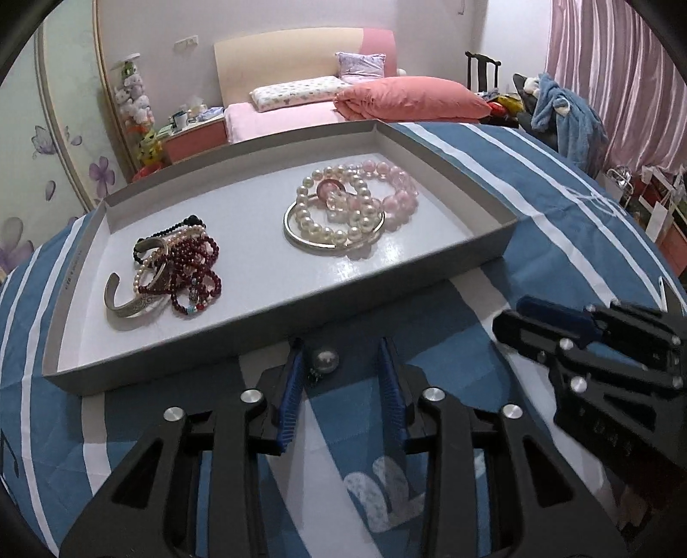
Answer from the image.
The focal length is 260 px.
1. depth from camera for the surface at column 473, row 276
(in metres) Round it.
0.16 metres
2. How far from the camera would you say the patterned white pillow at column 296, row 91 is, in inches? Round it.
54 inches
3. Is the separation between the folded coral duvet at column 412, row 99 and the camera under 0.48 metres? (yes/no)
no
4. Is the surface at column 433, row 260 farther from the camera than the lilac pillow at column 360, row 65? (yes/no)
no
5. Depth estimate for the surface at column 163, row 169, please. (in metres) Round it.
0.21 metres
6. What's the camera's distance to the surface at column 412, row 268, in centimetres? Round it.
12 centimetres
